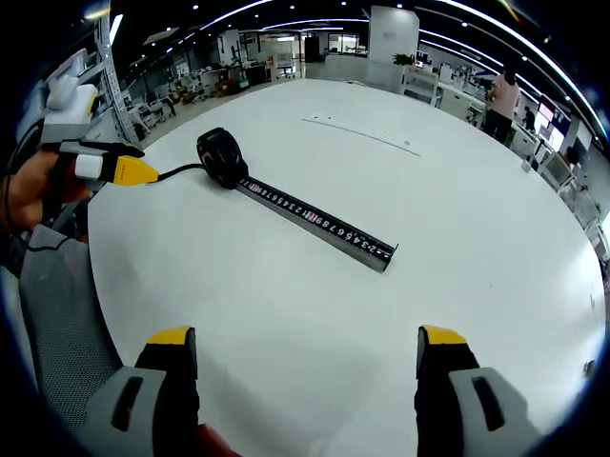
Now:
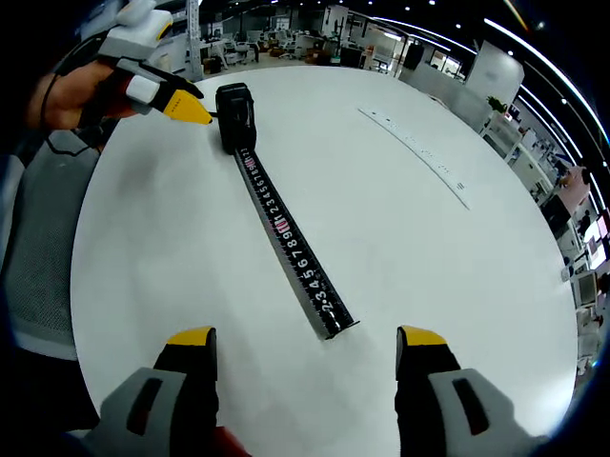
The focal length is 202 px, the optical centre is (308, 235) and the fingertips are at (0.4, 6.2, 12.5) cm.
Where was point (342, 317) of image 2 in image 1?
[385, 249]
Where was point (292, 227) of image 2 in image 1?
[320, 214]
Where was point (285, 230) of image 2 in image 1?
[315, 218]
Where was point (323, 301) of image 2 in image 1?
[368, 247]
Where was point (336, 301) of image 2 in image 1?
[377, 242]
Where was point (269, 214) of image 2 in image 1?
[297, 214]
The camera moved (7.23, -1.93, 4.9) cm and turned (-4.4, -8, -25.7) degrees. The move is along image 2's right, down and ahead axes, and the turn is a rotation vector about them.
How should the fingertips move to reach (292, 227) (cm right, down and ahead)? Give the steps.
Same point in image 1: (320, 214)
Lens distortion: small
Corrected for the turn = (320, 214) rotated by (4.4, 8, 25.7) degrees = (360, 212)
Parallax in x = 360 − 292 = 68 px
Pixels from centre = 360 − 308 = 52 px
Depth = (focal length × move right − pixels from centre × move ahead) / parallax = (202 × 7.23 − 52 × 4.9) / 68 = (1460.46 − 254.8) / 68 = 1205.66 / 68 = 17.7 cm
Right of the camera = (x − centre x) × depth / focal length = (292 − 308) × 17.7 / 202 = -1.4 cm
Down from the camera = (y − centre y) × depth / focal length = (227 − 235) × 17.7 / 202 = -0.7 cm
From the fingertips = (right, down, depth) − fingertips = (-1.4, -0.7, 17.7) − (0.4, 6.2, 12.5) = (-1.8, -6.9, 5.2) cm
Would closing now pinch that exact spot? no
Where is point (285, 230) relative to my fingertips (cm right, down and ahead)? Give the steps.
Same point in image 1: (315, 218)
Lens distortion: small
Corrected for the turn = (315, 218) rotated by (4.4, 8, 25.7) degrees = (353, 214)
Parallax in x = 353 − 285 = 68 px
Pixels from centre = 353 − 308 = 45 px
Depth = (focal length × move right − pixels from centre × move ahead) / parallax = (202 × 7.23 − 45 × 4.9) / 68 = (1460.46 − 220.5) / 68 = 1239.96 / 68 = 18.2 cm
Right of the camera = (x − centre x) × depth / focal length = (285 − 308) × 18.2 / 202 = -2.1 cm
Down from the camera = (y − centre y) × depth / focal length = (230 − 235) × 18.2 / 202 = -0.5 cm
From the fingertips = (right, down, depth) − fingertips = (-2.1, -0.5, 18.2) − (0.4, 6.2, 12.5) = (-2.5, -6.7, 5.7) cm
Would closing now pinch that exact spot? no
